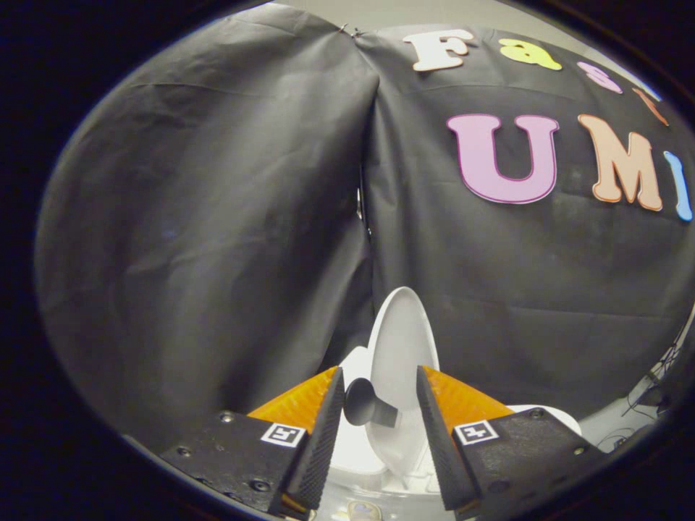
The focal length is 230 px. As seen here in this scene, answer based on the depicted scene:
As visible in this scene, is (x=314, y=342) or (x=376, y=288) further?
(x=376, y=288)

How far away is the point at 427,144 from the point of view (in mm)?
564

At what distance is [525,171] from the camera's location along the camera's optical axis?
1.423 feet

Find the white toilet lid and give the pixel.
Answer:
(401,340)

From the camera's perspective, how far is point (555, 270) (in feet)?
1.393

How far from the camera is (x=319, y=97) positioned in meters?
0.478

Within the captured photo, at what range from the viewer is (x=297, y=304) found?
489 millimetres

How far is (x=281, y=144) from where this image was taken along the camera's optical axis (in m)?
0.423

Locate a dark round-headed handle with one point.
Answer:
(367, 406)

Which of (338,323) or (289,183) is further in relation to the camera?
(338,323)

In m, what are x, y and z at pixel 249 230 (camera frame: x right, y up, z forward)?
(-0.180, 0.062, 0.395)

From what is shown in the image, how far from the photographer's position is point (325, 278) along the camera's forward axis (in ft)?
1.826

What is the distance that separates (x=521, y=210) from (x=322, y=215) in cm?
50.3

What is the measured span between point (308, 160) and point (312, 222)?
163 millimetres

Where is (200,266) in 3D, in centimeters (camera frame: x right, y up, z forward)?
(-25.0, -1.0, 33.5)

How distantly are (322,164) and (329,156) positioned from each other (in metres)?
0.036

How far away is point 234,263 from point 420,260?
466 millimetres

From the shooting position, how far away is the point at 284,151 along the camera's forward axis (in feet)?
1.405
